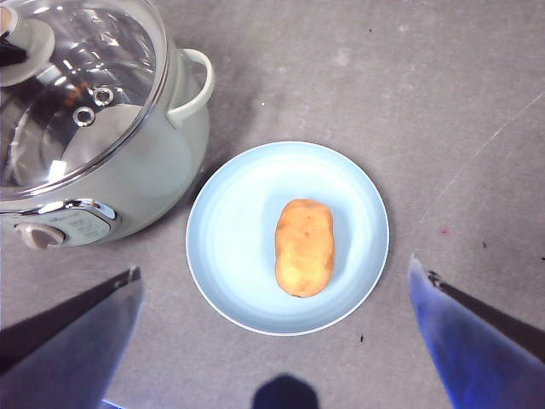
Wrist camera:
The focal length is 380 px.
1. distance from camera to the plate at (231, 239)? Round it. Reply in plain English.
From the look of it, the plate at (231, 239) is 16 inches from the camera.
2. For this image, determine the depth of the potato at (304, 247). Round it. Reply in plain English.
Looking through the camera, the potato at (304, 247) is about 13 inches away.
3. By how much does the camera's distance to pixel (272, 53) exceed its distance to pixel (351, 178)? Round it. Reply in plain English.
Seen from the camera, pixel (272, 53) lies further off than pixel (351, 178) by about 4 inches.
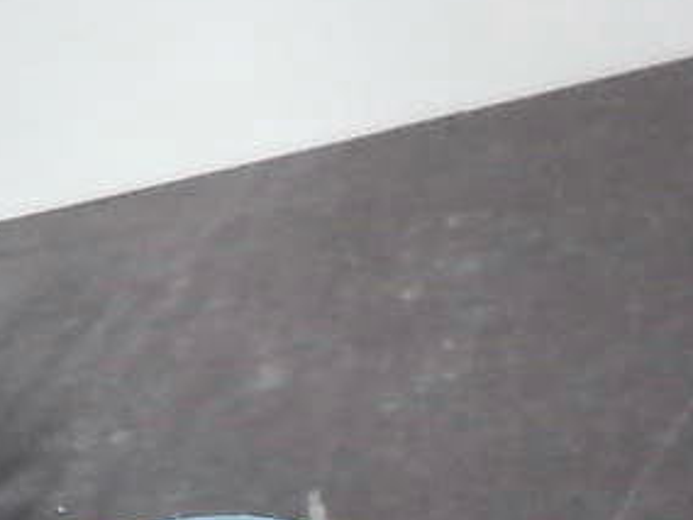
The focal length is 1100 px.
4. distance from camera to pixel (252, 15)? Round it. Reply in plain English.
From the look of it, pixel (252, 15) is 30 inches from the camera.
5. For this image, determine the depth of pixel (218, 411). Round it. Reply in plain English.
Looking through the camera, pixel (218, 411) is about 19 inches away.
6. By how much does the camera's distance to pixel (413, 106) exceed its distance to pixel (428, 491)? Round it. Reply in plain English.
Seen from the camera, pixel (413, 106) lies further off than pixel (428, 491) by about 15 inches.
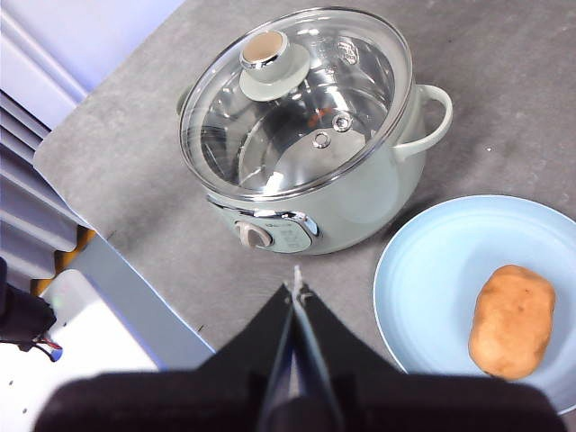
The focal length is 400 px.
7. distance from camera to the potato at (512, 320)? Round it. Reply in plain English.
From the look of it, the potato at (512, 320) is 12 inches from the camera.
8. For this image, determine the depth of the plate at (432, 261). Round it. Reply in plain English.
Looking through the camera, the plate at (432, 261) is about 16 inches away.
